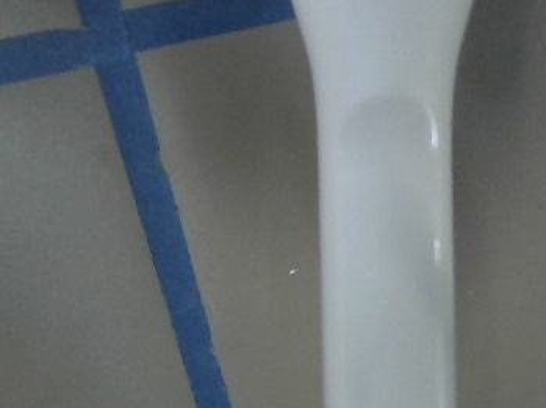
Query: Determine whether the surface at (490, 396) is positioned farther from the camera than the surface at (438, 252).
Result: Yes
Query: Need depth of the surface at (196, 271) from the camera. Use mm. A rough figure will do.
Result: Around 202mm
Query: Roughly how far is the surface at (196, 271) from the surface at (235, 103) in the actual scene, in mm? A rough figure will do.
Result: Around 48mm
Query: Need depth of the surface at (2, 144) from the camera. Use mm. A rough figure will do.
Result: Around 183mm
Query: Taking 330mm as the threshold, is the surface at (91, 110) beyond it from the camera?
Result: No
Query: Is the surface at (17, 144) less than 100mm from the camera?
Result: No
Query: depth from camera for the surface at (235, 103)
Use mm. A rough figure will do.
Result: Around 188mm
